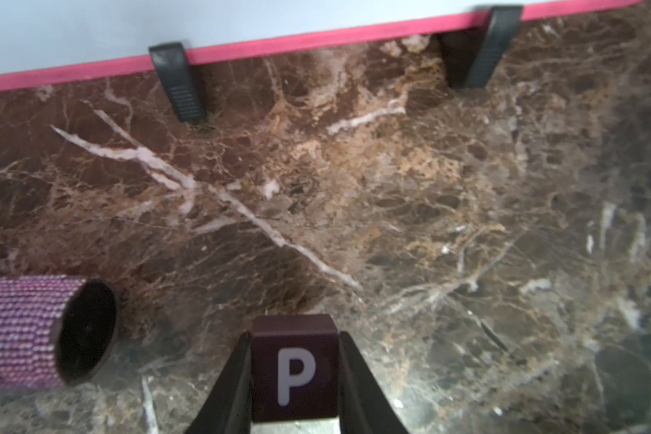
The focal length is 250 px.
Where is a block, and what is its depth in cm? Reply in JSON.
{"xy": [294, 343], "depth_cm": 8.0}
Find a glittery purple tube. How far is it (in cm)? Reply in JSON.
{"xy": [30, 330], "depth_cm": 8.3}
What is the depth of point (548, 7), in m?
0.11
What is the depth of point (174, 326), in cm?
11.6
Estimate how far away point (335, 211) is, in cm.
12.3
